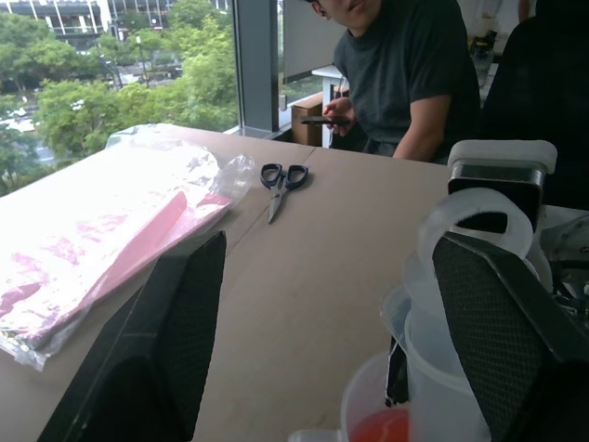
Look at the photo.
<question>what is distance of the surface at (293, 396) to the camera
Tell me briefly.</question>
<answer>Maybe 28.1 cm.</answer>
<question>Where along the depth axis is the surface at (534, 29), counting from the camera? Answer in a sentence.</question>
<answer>The surface at (534, 29) sits about 91.2 cm away.</answer>
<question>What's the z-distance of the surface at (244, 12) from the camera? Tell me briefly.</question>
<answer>104.8 cm or so.</answer>
